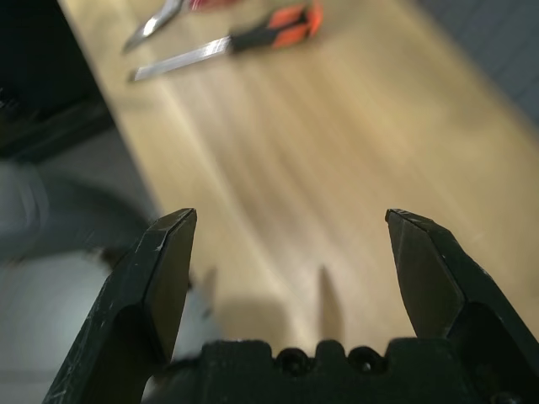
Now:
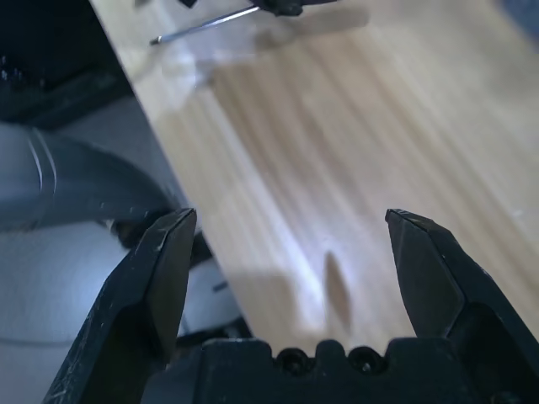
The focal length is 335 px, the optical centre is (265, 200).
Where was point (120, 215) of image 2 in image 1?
[108, 244]
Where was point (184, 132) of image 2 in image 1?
[169, 166]
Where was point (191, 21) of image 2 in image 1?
[176, 62]
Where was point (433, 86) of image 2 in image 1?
[400, 119]
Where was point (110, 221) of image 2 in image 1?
[99, 250]
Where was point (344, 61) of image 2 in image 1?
[318, 98]
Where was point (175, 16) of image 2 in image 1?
[161, 58]
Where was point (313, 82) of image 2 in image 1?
[290, 117]
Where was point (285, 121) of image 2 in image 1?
[264, 154]
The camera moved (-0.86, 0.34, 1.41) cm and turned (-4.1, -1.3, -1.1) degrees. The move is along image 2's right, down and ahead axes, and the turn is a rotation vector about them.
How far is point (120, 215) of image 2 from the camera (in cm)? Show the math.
In image 1: (108, 244)
Lens distortion: small
Without the rotation = (108, 244) rotated by (4.1, 1.3, 1.1) degrees = (118, 217)
Parallax in x = 118 - 120 = -2 px, too small to triangulate
Depth ≈ 41.7 cm
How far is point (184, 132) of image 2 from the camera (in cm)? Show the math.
In image 1: (169, 166)
Lens distortion: small
Without the rotation = (169, 166) rotated by (4.1, 1.3, 1.1) degrees = (177, 140)
Parallax in y = 140 - 132 = 8 px, too small to triangulate
Depth ≈ 25.2 cm
